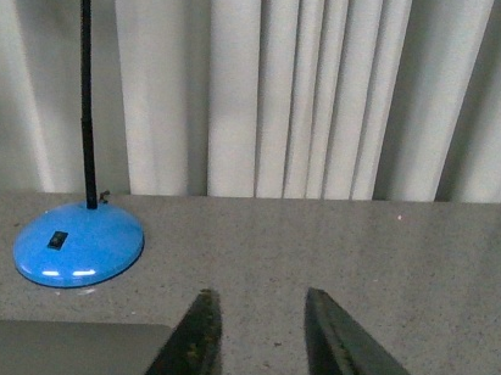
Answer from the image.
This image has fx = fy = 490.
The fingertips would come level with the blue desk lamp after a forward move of 12.9 in.
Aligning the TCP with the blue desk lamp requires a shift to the left.
